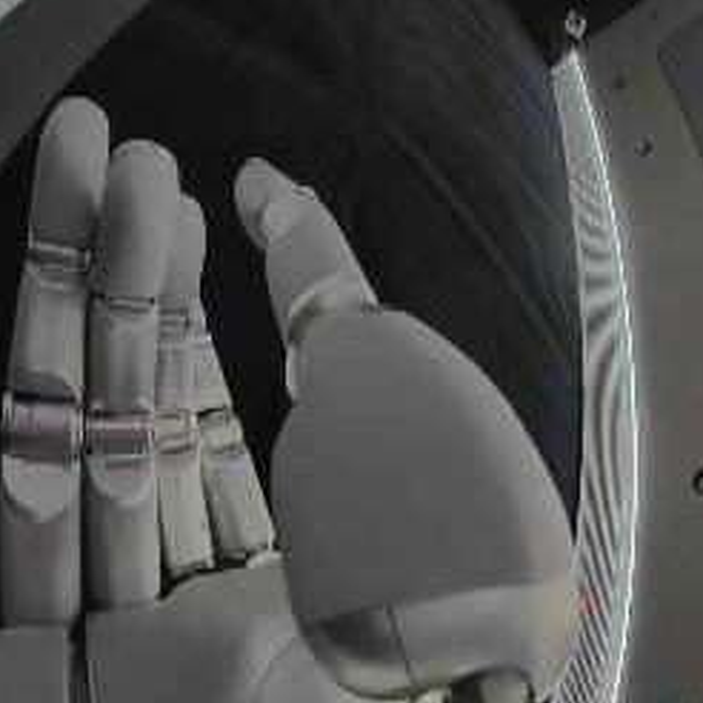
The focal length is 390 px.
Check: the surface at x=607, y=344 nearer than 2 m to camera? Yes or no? Yes
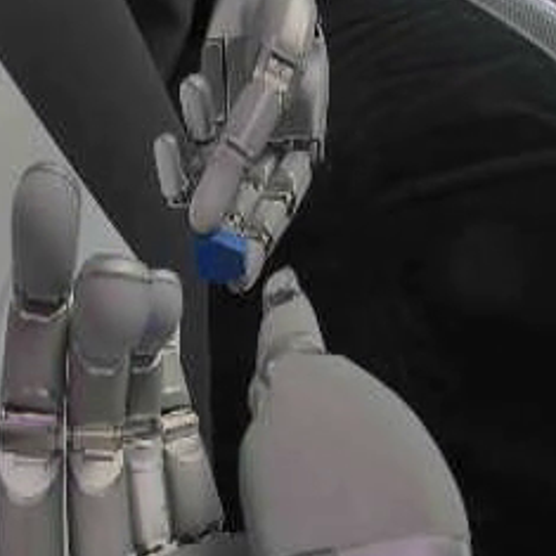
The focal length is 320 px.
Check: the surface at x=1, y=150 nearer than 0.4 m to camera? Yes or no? Yes
